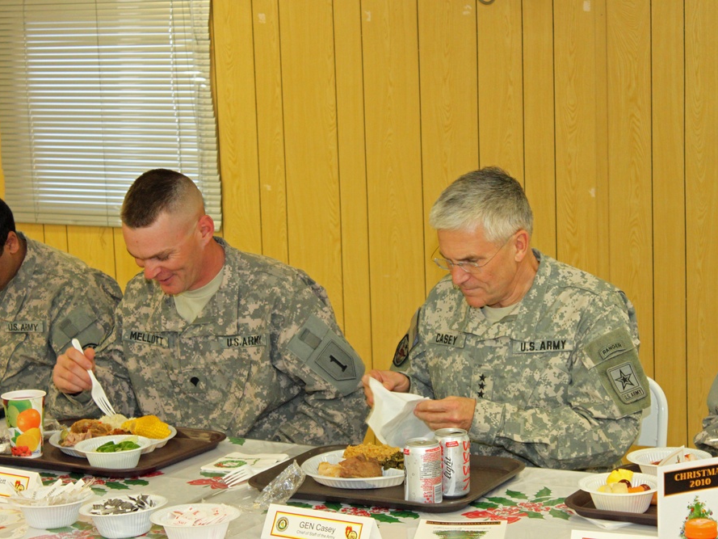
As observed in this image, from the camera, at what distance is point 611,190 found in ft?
13.0

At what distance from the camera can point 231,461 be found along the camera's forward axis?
249 cm

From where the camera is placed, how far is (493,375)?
110 inches

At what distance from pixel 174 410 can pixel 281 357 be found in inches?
16.9

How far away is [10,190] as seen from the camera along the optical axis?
518 centimetres

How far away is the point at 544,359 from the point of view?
2.70m

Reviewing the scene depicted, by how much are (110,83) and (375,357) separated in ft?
6.53

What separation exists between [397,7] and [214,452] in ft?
7.81

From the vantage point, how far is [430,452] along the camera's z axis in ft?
6.63

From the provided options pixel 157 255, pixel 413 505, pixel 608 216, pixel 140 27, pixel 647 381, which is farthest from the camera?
pixel 140 27

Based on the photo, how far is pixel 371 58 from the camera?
14.1ft

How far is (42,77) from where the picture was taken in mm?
5022

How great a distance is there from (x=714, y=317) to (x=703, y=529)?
2390 millimetres

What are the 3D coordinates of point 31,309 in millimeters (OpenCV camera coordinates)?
(-1289, 159, 3702)

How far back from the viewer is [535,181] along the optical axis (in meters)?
4.06

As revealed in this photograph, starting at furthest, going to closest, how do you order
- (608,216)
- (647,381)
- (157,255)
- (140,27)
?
(140,27), (608,216), (157,255), (647,381)

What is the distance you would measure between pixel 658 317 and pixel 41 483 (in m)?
2.66

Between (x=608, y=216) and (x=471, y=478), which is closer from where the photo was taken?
(x=471, y=478)

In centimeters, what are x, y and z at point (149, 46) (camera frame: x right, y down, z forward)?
(-106, -113, 474)

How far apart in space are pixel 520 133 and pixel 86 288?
76.2 inches

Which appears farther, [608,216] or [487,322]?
[608,216]

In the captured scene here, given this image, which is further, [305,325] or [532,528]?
[305,325]

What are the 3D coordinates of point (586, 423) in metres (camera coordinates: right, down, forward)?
(0.62, 0.42, 2.52)
